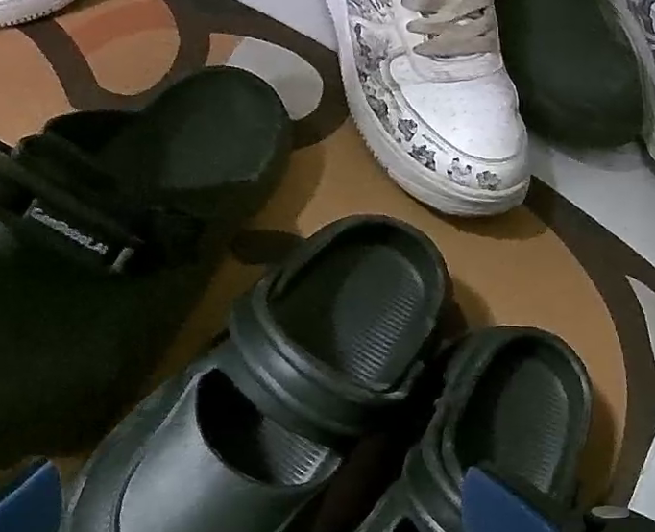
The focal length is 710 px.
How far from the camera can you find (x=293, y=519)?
27.3 cm

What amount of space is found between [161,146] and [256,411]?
0.15 m

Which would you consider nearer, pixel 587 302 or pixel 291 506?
pixel 291 506

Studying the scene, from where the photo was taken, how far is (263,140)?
15.35 inches

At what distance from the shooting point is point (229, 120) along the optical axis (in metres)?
0.39

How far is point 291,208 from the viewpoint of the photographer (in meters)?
0.42

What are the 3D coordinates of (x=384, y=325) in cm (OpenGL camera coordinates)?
(2.8, -2.8, -34.4)

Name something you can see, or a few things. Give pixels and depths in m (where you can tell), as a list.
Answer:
- felt clog (84,266)
- patterned white sneaker (421,36): 0.410 m

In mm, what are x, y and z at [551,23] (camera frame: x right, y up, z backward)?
(153, 164, -444)

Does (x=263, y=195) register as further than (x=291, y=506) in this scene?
Yes

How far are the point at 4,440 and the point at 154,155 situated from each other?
0.16 metres

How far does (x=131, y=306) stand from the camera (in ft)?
1.06

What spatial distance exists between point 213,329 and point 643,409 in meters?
0.26

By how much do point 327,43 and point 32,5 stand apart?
209 mm

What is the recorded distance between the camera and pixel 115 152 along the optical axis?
35.3cm

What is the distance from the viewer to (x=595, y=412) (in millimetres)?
395

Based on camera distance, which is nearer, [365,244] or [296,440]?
[296,440]

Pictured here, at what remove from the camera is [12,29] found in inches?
17.94
